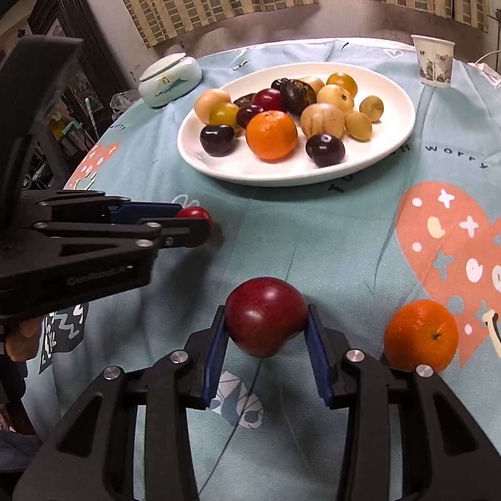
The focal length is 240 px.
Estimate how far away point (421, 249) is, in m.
0.139
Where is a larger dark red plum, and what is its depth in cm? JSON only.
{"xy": [266, 316], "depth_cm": 10.0}
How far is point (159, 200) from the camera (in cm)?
22.8
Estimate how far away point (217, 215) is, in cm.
19.6
